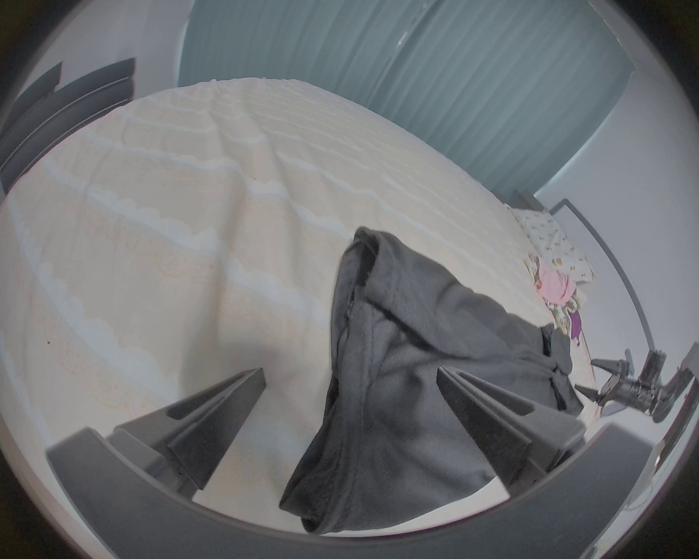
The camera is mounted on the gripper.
distance from camera to the spot at pixel 273,434 in metres? Round it. Number only. -> 0.07
Is the spot at pixel 462,143 set back farther from the camera than the spot at pixel 194,276? -> yes
I want to know how far the spot at pixel 230,204 is from the camera. Measure in metres. Round it. Number only. -> 0.12
